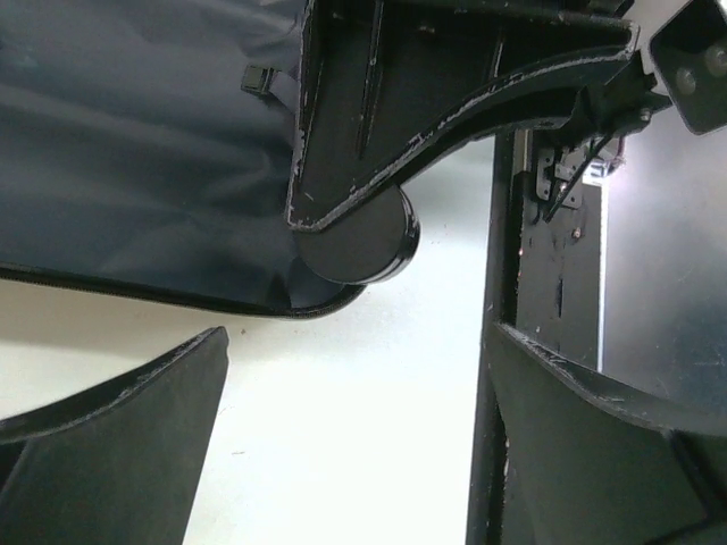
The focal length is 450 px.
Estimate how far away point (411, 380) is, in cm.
45.1
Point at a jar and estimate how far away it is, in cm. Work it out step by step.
Location: (358, 241)
Endpoints: (348, 216), (380, 281)
Span in the image = √((380 - 348)² + (281 - 216)²) = 72 px
Real span ≈ 2.7 cm
Depth = focal length · real span / span in the image = 450 · 2.7 / 72 = 16.9 cm
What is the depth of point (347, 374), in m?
0.429
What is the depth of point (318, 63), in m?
0.157
